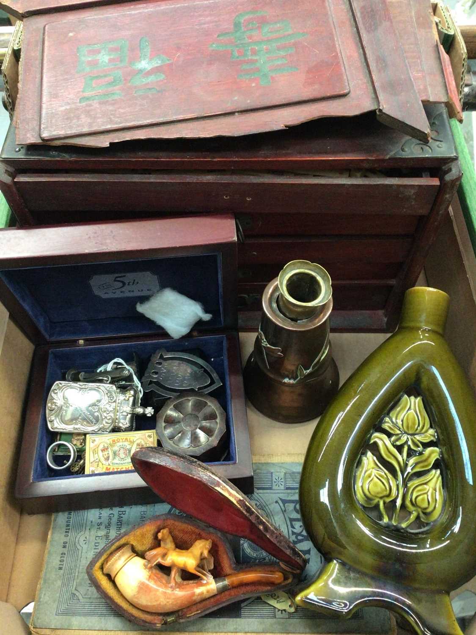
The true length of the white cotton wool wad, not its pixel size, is 0.057 m.
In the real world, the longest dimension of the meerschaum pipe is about 0.119 m.
